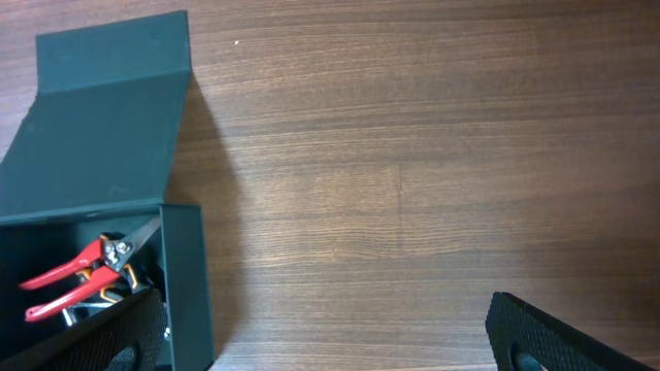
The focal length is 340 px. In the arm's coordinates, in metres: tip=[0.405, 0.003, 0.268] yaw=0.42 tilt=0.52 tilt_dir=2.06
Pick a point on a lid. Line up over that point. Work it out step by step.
Lid: pixel (86, 164)
Where the gripper would land: (339, 239)
Offset right in the picture ≈ -0.261 m
Offset up in the picture ≈ 0.078 m
Picture right, in the arm's axes = (cos(yaw), sin(yaw)) = (cos(0.42), sin(0.42)) = (0.913, 0.408)
Picture up, in the arm's axes = (-sin(yaw), cos(yaw)) = (-0.408, 0.913)
Move = offset right · picture right + offset up · picture up = -0.261 · (0.913, 0.408) + 0.078 · (-0.408, 0.913) = (-0.270, -0.035) m
Goal = tip + move = (0.405, 0.003) + (-0.270, -0.035) = (0.135, -0.032) m
Length of the move = √((-0.270)² + (-0.035)²) = 0.272 m
Lined up before moving (within 0.02 m)? 0.272 ≥ 0.02, so no
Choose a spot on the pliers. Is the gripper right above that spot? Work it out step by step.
Pliers: pixel (106, 254)
Where the gripper would land: (339, 239)
Offset right in the picture ≈ -0.249 m
Offset up in the picture ≈ -0.016 m
Picture right, in the arm's axes = (cos(yaw), sin(yaw)) = (cos(0.42), sin(0.42)) = (0.913, 0.408)
Picture up, in the arm's axes = (-sin(yaw), cos(yaw)) = (-0.408, 0.913)
Move = offset right · picture right + offset up · picture up = -0.249 · (0.913, 0.408) + (-0.016) · (-0.408, 0.913) = (-0.221, -0.116) m
Goal = tip + move = (0.405, 0.003) + (-0.221, -0.116) = (0.184, -0.113) m
Length of the move = √((-0.221)² + (-0.116)²) = 0.250 m
Lined up (within 0.02 m)? 0.250 ≥ 0.02, so no
